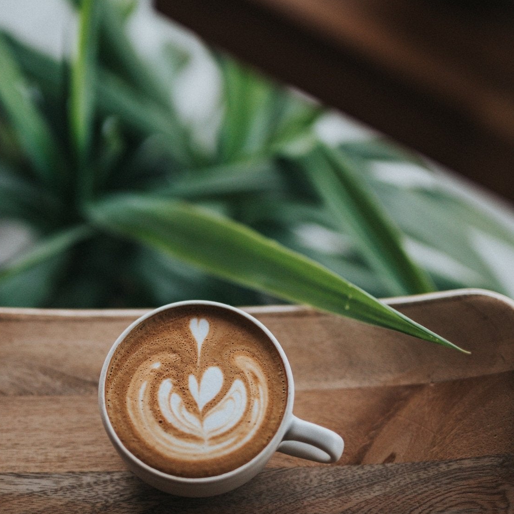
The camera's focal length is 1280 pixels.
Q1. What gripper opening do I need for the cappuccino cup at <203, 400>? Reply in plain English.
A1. About 92mm, judging by the image.

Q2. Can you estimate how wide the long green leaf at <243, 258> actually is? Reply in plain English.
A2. Close to 29mm.

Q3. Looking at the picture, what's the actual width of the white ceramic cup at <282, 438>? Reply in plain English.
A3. Probably around 84mm.

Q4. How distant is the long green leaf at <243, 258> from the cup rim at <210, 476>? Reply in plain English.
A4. Roughly 144mm.

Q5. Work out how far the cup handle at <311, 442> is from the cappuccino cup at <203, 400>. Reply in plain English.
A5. Looks like 54mm.

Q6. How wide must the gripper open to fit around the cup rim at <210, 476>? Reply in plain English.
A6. I'd put it at 89mm.

